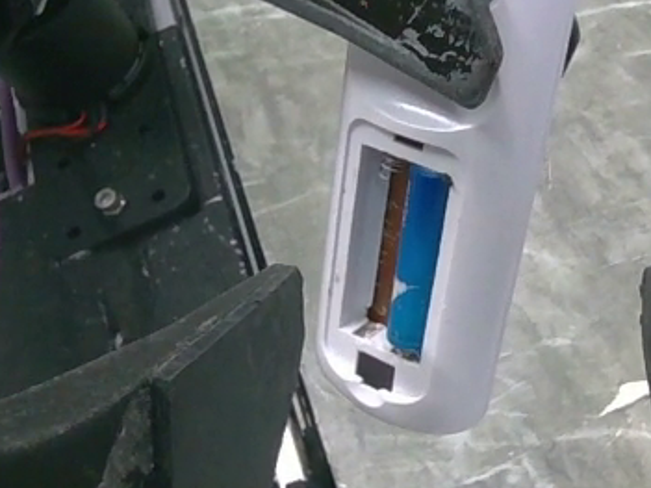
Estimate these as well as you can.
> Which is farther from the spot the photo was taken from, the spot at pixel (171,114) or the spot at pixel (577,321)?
spot at pixel (171,114)
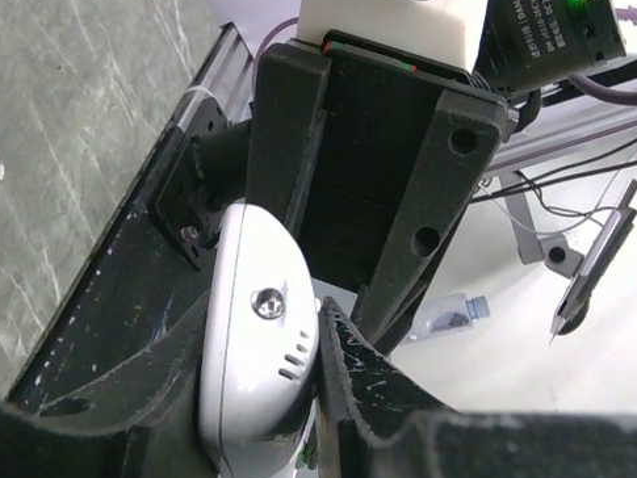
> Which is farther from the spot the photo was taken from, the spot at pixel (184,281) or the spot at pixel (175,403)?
spot at pixel (184,281)
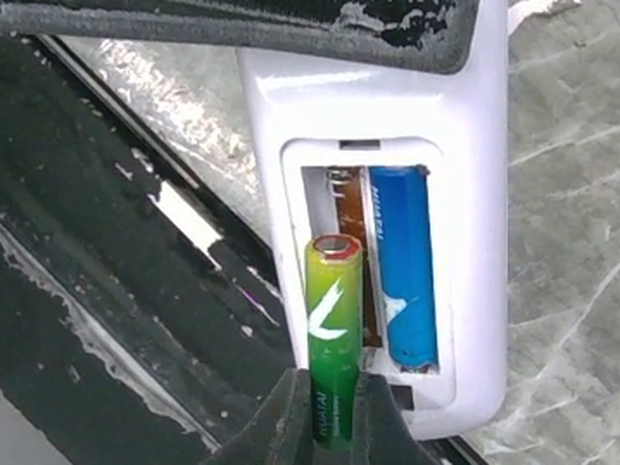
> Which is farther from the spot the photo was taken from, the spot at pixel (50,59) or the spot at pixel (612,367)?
spot at pixel (50,59)
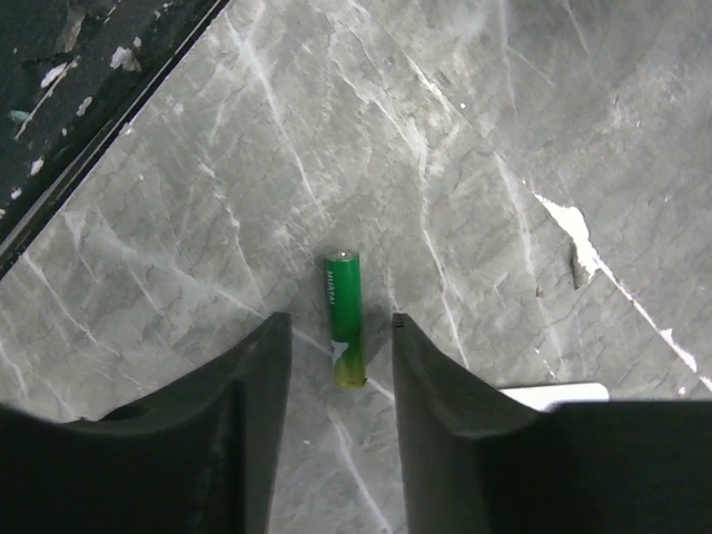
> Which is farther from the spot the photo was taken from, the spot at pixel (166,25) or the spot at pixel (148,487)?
spot at pixel (166,25)
